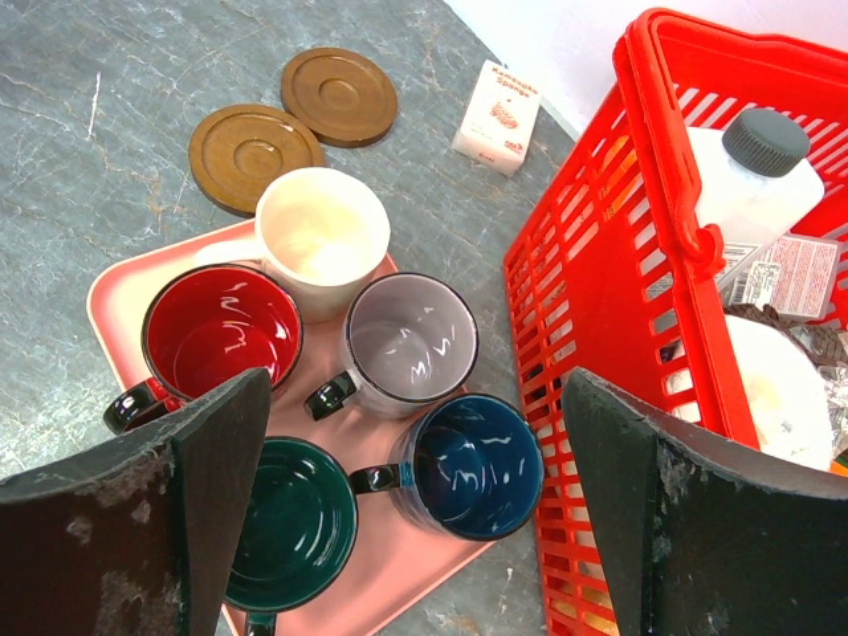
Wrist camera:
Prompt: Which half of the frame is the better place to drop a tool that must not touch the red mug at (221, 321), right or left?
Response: Right.

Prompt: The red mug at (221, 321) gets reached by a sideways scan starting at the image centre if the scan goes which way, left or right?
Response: Left.

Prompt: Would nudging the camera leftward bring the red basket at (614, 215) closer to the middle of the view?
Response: No.

